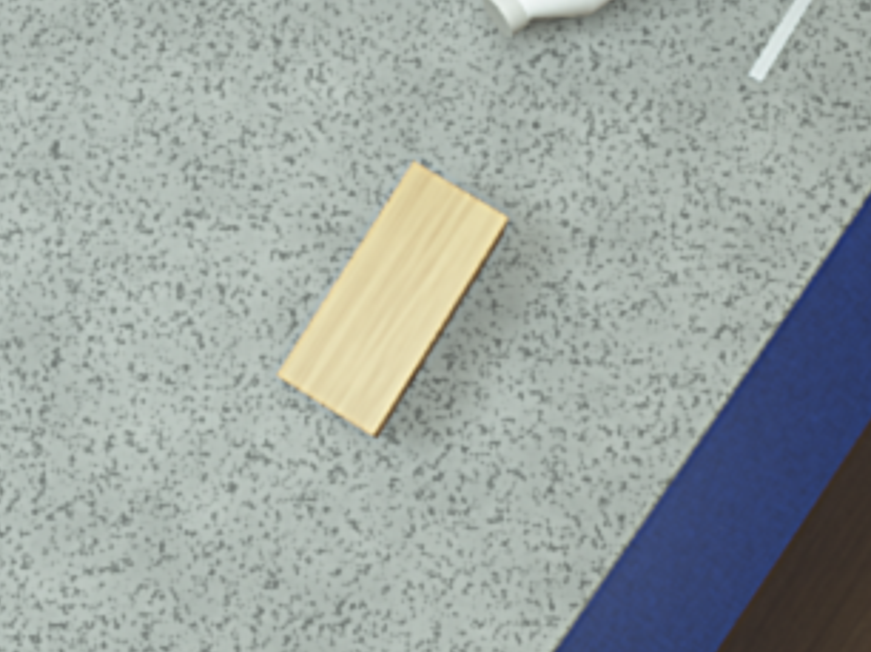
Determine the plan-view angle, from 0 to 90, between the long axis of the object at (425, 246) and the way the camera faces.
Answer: roughly 30 deg
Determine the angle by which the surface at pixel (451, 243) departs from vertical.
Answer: roughly 90 deg
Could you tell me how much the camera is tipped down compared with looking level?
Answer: roughly 83 deg
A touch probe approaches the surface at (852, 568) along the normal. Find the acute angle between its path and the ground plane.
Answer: roughly 0 deg
